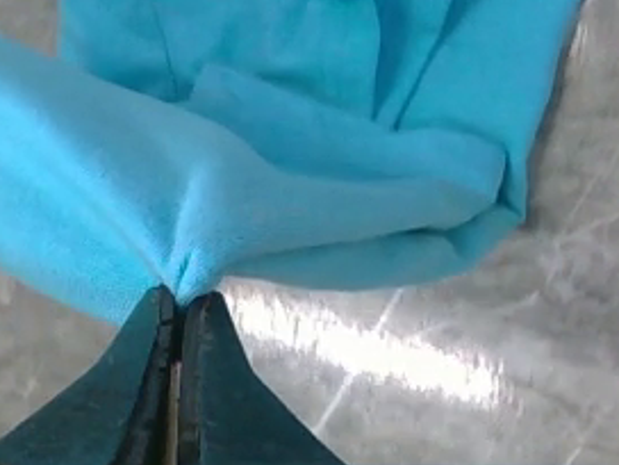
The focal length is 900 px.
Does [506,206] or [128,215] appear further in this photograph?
[506,206]

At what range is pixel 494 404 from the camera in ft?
1.017

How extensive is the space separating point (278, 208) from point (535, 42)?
16.1cm

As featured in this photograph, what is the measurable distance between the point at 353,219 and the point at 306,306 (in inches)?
5.72

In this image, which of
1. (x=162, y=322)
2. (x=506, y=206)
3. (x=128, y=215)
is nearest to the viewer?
(x=162, y=322)

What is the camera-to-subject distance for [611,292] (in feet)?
0.958

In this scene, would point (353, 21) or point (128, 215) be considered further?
point (353, 21)

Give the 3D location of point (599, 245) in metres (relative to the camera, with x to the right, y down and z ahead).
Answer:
(0.091, 0.004, 0.293)

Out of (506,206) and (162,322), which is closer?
(162,322)

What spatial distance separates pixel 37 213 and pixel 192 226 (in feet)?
0.122

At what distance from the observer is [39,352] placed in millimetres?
396

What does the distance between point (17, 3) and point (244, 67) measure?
0.134 meters

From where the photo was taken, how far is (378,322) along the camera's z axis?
326mm

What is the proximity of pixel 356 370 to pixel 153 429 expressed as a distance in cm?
24.5

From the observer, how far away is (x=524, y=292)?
30.4 centimetres

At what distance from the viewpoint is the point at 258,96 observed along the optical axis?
1.031 ft

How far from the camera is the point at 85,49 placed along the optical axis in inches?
14.23

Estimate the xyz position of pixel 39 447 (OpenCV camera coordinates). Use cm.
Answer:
(-2.5, 2.0, 8.0)

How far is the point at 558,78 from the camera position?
0.967 feet

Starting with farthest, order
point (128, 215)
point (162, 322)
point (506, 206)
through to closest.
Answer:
point (506, 206)
point (128, 215)
point (162, 322)

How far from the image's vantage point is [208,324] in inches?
4.78

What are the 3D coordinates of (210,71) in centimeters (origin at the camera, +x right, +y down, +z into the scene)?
(-3.7, -5.9, 32.5)

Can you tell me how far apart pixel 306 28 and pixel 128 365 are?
224mm
